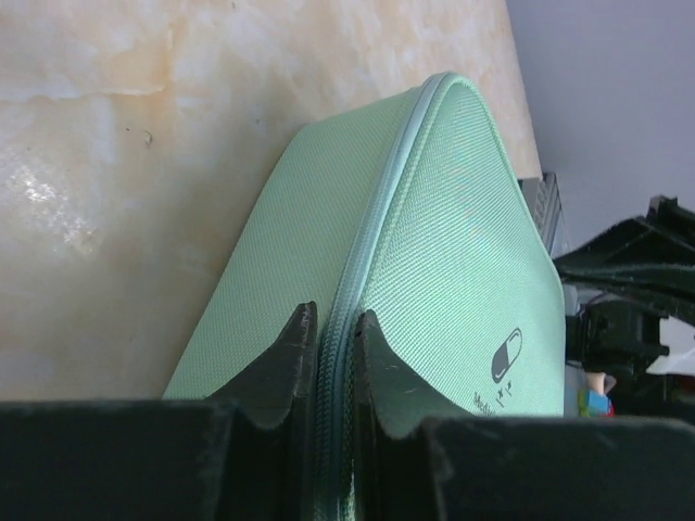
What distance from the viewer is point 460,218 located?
20.3 centimetres

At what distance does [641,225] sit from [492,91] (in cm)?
25.5

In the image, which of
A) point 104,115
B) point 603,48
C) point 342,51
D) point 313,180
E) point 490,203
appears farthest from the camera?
point 603,48

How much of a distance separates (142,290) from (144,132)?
0.063 meters

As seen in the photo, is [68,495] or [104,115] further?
[104,115]

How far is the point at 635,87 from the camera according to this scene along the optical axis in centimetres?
67.5

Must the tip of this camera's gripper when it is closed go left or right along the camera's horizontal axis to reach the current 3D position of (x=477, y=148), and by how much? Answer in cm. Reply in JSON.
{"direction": "right", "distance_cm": 6.4}

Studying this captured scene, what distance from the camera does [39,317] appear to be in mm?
153

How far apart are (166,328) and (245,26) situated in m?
0.151

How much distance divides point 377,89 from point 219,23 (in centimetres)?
14.5

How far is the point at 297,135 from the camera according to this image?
0.785 ft

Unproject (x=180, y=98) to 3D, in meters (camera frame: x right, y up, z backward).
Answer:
(-0.072, 0.070, -0.199)

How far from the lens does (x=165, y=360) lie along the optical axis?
0.193 m

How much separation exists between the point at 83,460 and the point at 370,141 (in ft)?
0.567

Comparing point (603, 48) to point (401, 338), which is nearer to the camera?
point (401, 338)

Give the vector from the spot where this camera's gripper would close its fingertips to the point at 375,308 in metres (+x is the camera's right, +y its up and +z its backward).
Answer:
(0.014, 0.004, -0.001)

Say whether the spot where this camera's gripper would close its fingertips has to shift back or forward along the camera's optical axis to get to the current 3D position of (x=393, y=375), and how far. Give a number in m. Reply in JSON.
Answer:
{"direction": "back", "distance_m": 0.057}

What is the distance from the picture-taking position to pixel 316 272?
160mm

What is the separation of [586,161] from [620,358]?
36.4 centimetres

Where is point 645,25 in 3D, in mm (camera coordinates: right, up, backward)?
(387, 305, -615)

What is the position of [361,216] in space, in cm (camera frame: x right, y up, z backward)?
(0.5, 1.5, -16.3)

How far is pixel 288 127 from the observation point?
256 mm

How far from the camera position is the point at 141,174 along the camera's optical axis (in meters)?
0.184

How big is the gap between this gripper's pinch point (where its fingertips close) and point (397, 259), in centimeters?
3.2

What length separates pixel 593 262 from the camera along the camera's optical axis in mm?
376

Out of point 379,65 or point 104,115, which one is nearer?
point 104,115

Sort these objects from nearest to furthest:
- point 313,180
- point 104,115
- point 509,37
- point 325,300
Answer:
point 325,300
point 104,115
point 313,180
point 509,37
